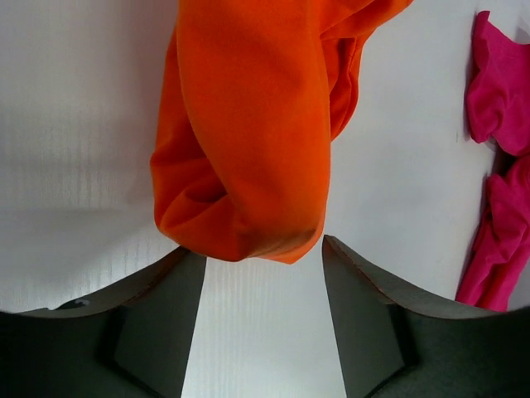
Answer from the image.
<question>How far is it from the fingertips to the orange cloth at x=260, y=75? Measure in m. Reply in plain English.</question>
<answer>Distance from the fingertips to the orange cloth at x=260, y=75: 0.074 metres.</answer>
